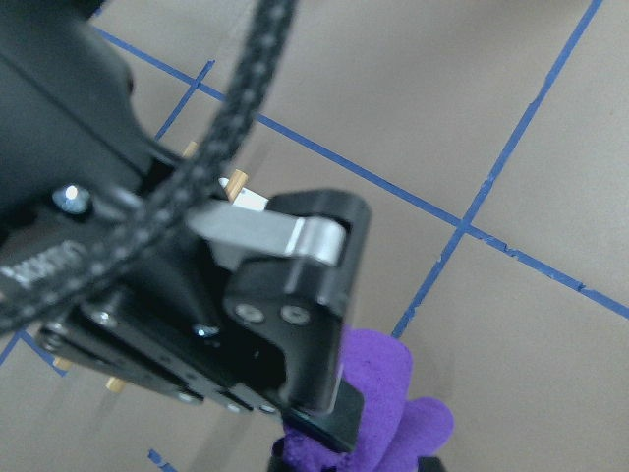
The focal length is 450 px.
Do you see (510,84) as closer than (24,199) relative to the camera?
No

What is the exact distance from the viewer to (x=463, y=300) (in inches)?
18.68

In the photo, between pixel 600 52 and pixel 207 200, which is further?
pixel 600 52

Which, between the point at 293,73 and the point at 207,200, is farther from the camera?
the point at 293,73

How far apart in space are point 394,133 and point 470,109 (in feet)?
0.294

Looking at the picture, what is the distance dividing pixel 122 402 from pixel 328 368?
48.9 centimetres

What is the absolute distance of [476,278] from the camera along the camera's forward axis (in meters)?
0.477

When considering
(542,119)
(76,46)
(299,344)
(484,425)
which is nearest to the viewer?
(76,46)

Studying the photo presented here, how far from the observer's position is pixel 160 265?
11.6cm

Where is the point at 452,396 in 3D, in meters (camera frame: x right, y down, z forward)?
(0.137, 0.162, 0.454)

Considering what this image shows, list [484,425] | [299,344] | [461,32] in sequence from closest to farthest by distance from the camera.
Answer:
[299,344], [484,425], [461,32]

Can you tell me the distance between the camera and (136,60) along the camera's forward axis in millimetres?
660

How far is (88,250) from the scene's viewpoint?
100mm

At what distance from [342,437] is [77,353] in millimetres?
105

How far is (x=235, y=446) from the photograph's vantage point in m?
0.489

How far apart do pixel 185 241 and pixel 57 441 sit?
560mm

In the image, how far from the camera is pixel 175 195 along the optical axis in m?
0.084

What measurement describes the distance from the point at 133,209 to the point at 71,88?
0.027 meters

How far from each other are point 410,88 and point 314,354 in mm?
487

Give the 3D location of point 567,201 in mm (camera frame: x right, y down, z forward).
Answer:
(264, -35, 476)

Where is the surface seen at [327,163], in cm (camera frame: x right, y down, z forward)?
(1.5, -8.6, 54.9)

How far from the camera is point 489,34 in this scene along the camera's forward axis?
543mm

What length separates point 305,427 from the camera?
0.177 metres
